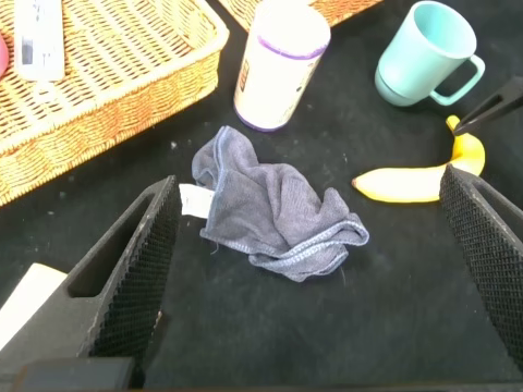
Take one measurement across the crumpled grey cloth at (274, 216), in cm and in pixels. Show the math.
Actual span ≈ 15.6 cm
Edges: (192, 167), (344, 259)
Span in the image = √((344 - 192)² + (259 - 167)²) = 178 px
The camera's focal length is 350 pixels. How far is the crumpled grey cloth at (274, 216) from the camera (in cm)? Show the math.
Distance from the camera = focal length × actual span / span in the image = 350 × 15.6 / 178 = 30.7 cm
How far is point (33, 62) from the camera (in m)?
0.311
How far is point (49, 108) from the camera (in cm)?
30.9
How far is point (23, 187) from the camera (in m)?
0.275
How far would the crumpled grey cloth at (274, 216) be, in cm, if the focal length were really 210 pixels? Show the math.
Distance from the camera = focal length × actual span / span in the image = 210 × 15.6 / 178 = 18.4 cm
